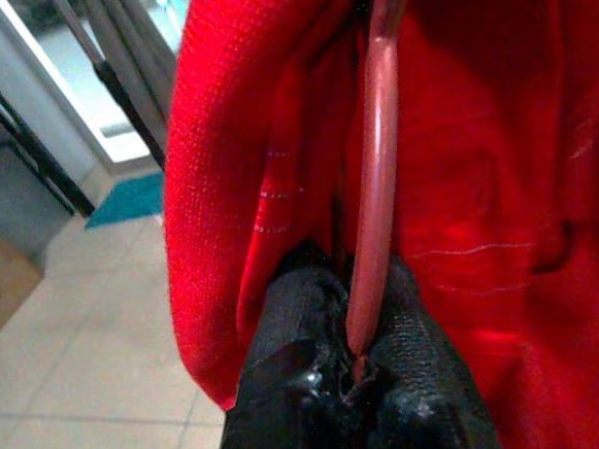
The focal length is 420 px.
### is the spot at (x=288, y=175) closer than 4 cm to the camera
no

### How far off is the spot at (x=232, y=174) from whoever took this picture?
7.7 cm

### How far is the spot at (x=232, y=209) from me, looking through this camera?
8.0 cm

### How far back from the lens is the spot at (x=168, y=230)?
8.6 cm

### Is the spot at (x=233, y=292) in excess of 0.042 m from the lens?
yes

